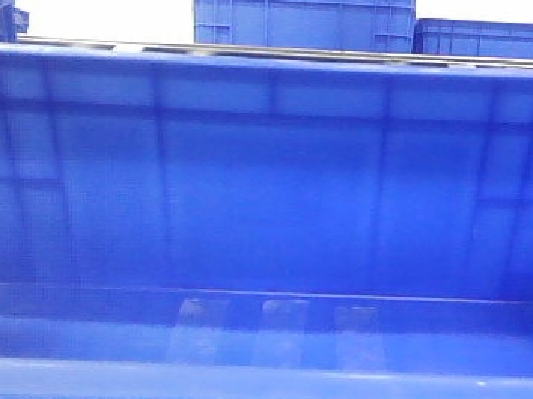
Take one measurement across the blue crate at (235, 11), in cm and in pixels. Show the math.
Real size ≈ 34.8 cm
Edges: (194, 10), (412, 22)
Apparent size = √((412 − 194)² + (22 − 10)²) = 218 px
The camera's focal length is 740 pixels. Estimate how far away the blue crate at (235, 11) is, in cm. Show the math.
Distance = focal length × real size / apparent size = 740 × 34.8 / 218 = 118.1 cm
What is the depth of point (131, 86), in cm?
42.5
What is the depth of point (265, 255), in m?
0.48
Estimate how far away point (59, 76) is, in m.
0.42
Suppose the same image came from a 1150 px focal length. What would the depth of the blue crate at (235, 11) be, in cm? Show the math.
Distance = focal length × real size / apparent size = 1150 × 34.8 / 218 = 183.6 cm
